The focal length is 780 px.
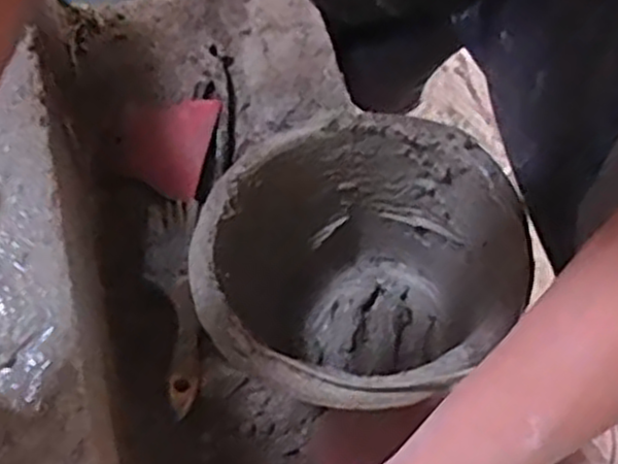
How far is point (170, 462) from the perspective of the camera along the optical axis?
677 millimetres

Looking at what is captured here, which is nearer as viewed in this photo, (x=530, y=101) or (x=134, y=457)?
(x=530, y=101)

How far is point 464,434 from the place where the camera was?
0.405 metres

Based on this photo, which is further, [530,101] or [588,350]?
[530,101]

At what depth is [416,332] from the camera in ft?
2.347

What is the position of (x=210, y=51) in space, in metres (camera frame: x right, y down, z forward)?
(-0.109, -0.201, 0.864)

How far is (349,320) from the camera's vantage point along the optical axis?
28.69 inches

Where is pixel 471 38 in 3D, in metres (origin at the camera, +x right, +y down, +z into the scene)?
(0.144, -0.172, 0.699)

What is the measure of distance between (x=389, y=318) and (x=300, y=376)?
20.2cm

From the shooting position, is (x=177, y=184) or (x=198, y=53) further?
(x=198, y=53)

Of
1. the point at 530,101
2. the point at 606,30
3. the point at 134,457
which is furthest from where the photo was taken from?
the point at 134,457

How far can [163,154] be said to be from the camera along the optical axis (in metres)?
0.812

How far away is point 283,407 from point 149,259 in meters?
0.193

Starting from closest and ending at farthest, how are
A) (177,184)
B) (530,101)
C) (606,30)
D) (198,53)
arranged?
(606,30)
(530,101)
(177,184)
(198,53)

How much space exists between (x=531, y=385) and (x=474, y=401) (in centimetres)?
3.2

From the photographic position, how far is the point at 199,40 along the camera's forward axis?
0.896m

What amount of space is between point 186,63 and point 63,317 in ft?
1.456

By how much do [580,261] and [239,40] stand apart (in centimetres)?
57.4

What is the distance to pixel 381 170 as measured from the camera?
692 mm

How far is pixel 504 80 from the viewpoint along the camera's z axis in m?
0.638

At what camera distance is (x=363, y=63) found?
36.79 inches

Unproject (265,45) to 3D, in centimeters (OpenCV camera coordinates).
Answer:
(-5.0, -21.2, 88.9)

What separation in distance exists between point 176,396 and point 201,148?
0.264m
